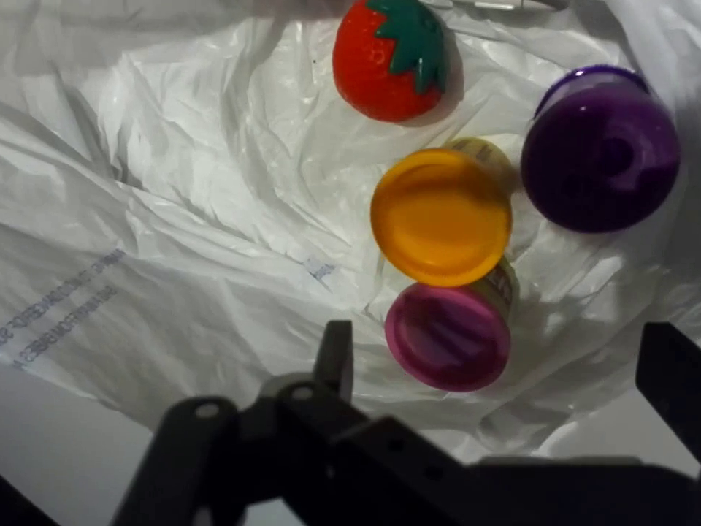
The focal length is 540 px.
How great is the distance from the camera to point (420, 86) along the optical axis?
0.19 metres

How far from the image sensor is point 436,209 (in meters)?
0.19

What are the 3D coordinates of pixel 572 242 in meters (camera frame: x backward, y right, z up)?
(-0.210, 0.090, 0.008)

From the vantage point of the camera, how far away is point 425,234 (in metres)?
0.20

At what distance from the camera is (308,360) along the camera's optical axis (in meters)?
0.28

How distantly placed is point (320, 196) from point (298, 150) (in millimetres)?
24

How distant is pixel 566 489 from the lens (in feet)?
0.28

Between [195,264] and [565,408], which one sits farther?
[195,264]

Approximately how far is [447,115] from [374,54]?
4.9cm

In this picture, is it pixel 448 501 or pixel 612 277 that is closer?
pixel 448 501

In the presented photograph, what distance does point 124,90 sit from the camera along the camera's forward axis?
0.28 m

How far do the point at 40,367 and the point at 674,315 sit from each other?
23.5 centimetres

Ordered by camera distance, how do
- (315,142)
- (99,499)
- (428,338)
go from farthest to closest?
(99,499)
(315,142)
(428,338)

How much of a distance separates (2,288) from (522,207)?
0.716 feet

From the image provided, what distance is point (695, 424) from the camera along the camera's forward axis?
124mm

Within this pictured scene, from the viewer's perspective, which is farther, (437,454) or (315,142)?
(315,142)

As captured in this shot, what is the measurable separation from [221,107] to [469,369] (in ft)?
0.55

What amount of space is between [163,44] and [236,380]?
163mm

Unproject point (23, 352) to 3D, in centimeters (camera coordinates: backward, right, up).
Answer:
(-21.9, -12.6, -3.5)

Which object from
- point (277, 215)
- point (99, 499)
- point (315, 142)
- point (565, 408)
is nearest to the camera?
point (565, 408)

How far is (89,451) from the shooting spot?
51.6 centimetres

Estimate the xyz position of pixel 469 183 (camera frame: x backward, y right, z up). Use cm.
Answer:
(-18.0, 4.1, 2.7)

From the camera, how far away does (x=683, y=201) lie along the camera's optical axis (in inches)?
6.74
